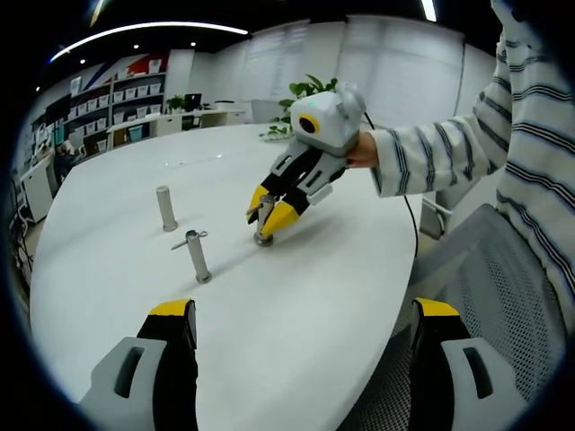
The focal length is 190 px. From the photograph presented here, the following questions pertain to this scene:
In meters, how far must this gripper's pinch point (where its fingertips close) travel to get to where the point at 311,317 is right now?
0.07

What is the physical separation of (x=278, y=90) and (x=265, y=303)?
3.58m

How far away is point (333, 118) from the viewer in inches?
6.88

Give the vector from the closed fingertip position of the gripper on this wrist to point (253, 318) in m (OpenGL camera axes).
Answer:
(-0.048, -0.036, -0.049)

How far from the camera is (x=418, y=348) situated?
6.7 cm

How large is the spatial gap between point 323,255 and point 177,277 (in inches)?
7.51

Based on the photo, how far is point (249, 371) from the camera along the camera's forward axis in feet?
0.39

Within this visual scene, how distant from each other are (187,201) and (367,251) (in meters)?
0.32

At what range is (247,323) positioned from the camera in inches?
6.21

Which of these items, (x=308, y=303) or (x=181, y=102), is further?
(x=181, y=102)

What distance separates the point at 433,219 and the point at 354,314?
1.36m

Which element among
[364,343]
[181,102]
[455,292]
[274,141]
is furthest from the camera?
[181,102]

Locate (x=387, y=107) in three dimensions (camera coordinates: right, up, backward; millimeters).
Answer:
(1132, 1455, -1950)

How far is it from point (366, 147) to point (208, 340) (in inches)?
11.12

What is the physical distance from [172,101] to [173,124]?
67.2 cm

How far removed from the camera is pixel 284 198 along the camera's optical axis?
222 mm

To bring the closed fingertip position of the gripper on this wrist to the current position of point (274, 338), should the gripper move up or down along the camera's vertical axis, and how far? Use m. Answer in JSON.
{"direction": "down", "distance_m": 0.050}

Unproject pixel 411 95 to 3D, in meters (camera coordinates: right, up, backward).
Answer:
(1.397, 1.554, -1.688)

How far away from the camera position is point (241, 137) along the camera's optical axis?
792 millimetres

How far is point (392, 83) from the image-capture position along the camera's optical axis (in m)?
1.76

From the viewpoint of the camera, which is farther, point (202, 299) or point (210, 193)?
point (210, 193)

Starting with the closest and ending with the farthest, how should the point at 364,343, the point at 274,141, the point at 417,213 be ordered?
1. the point at 364,343
2. the point at 417,213
3. the point at 274,141

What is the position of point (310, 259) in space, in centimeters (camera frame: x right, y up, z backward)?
(1.4, -5.2, -24.5)

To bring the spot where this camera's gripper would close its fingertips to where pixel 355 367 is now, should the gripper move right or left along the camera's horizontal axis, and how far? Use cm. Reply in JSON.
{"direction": "right", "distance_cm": 4.8}

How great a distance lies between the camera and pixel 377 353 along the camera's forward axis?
14.6 cm

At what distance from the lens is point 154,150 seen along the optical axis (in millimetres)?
545

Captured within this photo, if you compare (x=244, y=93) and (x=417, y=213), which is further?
(x=244, y=93)
